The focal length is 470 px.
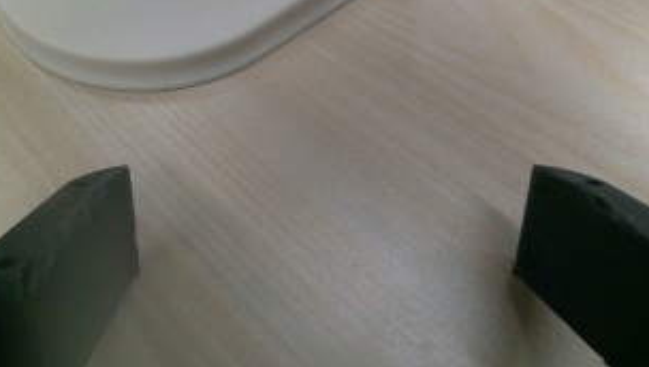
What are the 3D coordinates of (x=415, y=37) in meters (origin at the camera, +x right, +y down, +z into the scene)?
(0.026, -0.042, 0.135)

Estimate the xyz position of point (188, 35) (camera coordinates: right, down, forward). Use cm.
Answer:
(-3.6, -3.9, 11.7)

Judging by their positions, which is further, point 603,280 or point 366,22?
point 366,22

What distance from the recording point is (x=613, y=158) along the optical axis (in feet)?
0.396

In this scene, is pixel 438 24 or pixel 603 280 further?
pixel 438 24

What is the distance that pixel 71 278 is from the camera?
6.6 centimetres

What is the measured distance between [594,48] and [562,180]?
77 millimetres

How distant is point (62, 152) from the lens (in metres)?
0.111

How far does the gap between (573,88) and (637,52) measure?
1.00 inches

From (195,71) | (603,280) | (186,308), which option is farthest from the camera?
(195,71)

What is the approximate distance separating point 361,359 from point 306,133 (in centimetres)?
5.5

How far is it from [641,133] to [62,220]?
134 millimetres

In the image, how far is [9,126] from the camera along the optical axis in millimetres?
113

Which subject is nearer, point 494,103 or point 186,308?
point 186,308

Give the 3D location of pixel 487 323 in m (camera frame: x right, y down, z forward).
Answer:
(0.034, 0.029, 0.101)

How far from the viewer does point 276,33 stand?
124 millimetres

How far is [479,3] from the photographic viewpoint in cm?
14.2

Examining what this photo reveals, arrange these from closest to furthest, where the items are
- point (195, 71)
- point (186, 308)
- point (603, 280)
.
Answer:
point (603, 280) → point (186, 308) → point (195, 71)

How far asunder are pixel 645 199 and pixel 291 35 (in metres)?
0.097

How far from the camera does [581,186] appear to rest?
0.259 ft

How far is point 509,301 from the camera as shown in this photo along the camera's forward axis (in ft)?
0.338

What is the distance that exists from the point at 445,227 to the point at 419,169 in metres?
0.015

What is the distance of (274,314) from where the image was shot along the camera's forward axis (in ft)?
0.321
